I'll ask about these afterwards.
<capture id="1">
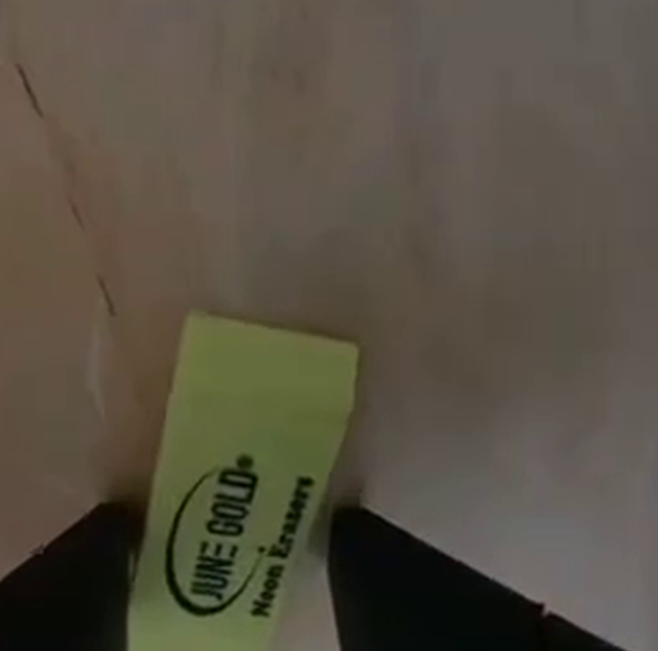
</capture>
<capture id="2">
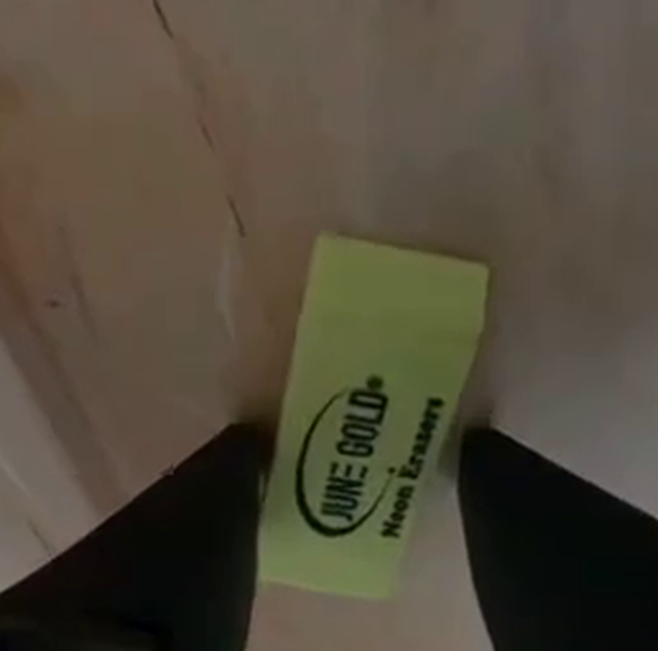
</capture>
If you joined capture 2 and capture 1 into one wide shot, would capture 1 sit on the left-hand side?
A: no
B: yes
A
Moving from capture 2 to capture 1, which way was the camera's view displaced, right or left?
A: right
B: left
A
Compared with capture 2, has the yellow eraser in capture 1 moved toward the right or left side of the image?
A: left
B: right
A
